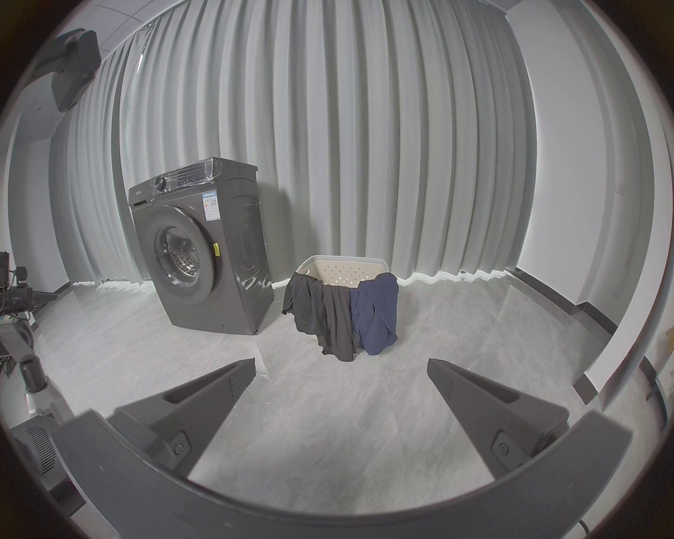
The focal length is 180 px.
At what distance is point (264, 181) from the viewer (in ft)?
3.486

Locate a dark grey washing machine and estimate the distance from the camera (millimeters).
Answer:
(200, 246), 627 millimeters

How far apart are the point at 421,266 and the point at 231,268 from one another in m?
1.335

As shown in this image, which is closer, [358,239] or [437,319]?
[437,319]

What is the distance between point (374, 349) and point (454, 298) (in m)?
0.826

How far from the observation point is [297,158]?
103.1cm

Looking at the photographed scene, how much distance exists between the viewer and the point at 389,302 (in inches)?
25.71

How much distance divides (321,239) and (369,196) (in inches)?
17.66

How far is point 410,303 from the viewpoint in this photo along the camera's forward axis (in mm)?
1122

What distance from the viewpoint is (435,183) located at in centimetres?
112.7

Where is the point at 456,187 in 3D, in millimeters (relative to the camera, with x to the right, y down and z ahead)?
(886, -607, 1138)

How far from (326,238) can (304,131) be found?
2.380ft

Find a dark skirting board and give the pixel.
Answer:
[555,295]

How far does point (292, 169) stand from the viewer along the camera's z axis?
103.2cm

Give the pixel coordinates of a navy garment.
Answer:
[375,312]

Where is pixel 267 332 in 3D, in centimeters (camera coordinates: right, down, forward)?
(-37.1, 33.8, 91.1)

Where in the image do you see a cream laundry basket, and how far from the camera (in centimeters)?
[344,270], 93.4 centimeters

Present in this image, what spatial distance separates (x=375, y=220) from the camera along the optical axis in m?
1.227

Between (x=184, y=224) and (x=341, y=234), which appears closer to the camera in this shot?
(x=184, y=224)

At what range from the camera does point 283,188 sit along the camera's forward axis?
111.0 cm

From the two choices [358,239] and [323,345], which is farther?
[358,239]
